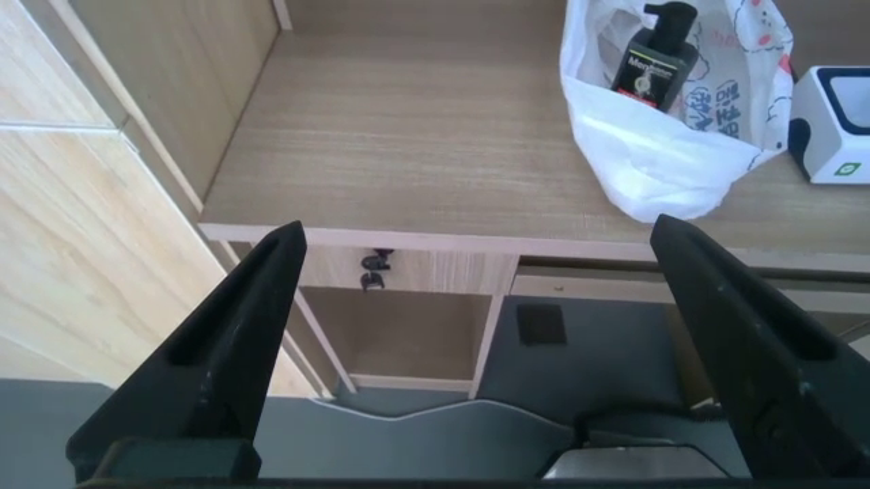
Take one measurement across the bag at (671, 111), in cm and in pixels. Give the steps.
True span ≈ 20.6 cm
Edges: (570, 111), (789, 111)
Apparent span = 789 − 570 = 219 px
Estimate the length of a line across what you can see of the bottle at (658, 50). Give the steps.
True span ≈ 6.0 cm
Edges: (632, 39), (693, 65)
Apparent span = √((693 − 632)² + (65 − 39)²) = 66 px
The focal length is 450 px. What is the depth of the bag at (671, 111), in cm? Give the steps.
Depth = focal length × true span / apparent span = 450 × 20.6 / 219 = 42.3 cm
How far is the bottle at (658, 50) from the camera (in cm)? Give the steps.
Depth = focal length × true span / apparent span = 450 × 6.0 / 66 = 40.9 cm
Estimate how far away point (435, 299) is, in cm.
102.4
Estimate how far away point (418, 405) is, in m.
1.020
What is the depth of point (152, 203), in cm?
39.8
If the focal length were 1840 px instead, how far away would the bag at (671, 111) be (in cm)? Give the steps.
Depth = focal length × true span / apparent span = 1840 × 20.6 / 219 = 173.1 cm
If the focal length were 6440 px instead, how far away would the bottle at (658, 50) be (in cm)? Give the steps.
Depth = focal length × true span / apparent span = 6440 × 6.0 / 66 = 585.5 cm
